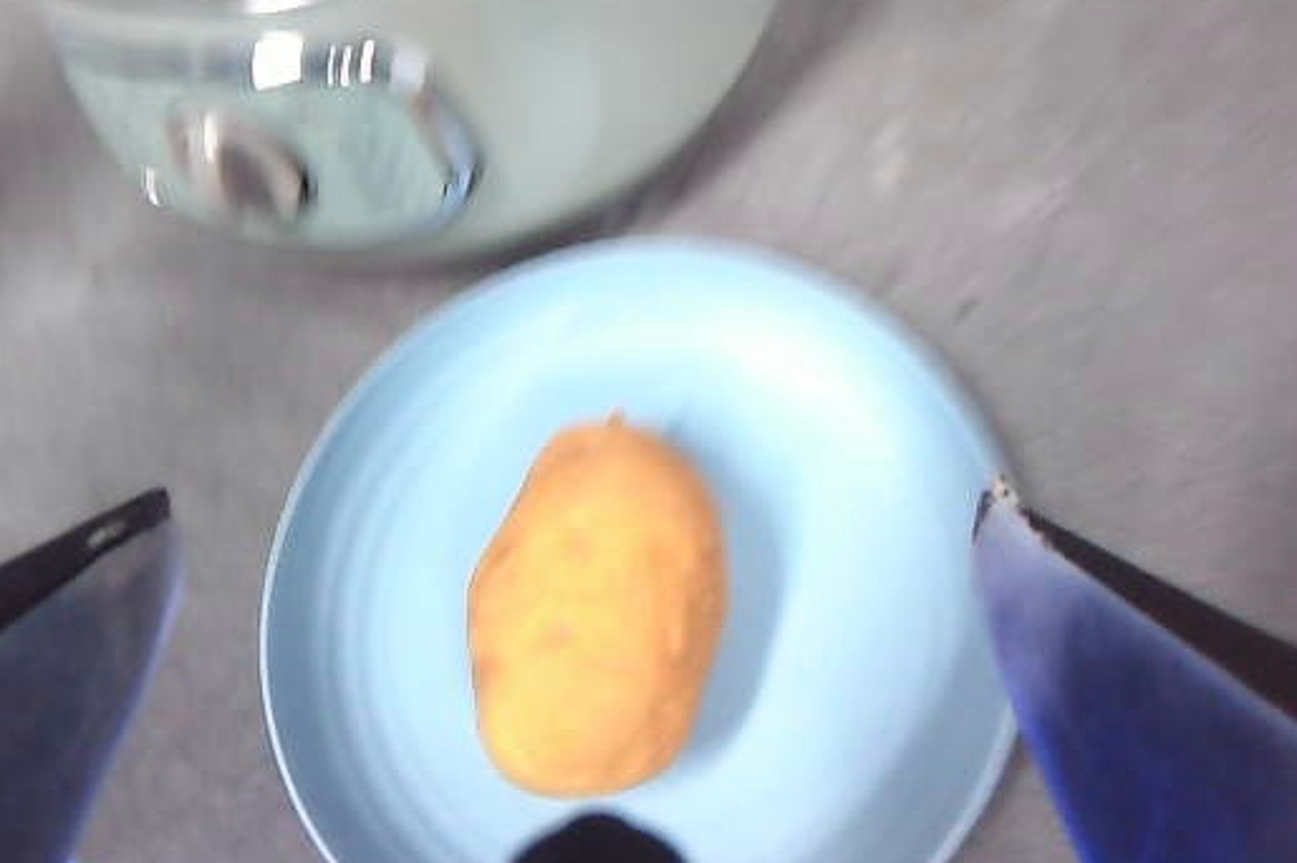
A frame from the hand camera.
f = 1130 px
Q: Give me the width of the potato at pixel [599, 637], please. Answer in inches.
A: Maybe 2.6 inches.
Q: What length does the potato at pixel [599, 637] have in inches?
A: About 3.6 inches, I think.
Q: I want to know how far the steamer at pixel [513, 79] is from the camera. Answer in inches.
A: Roughly 12.3 inches.
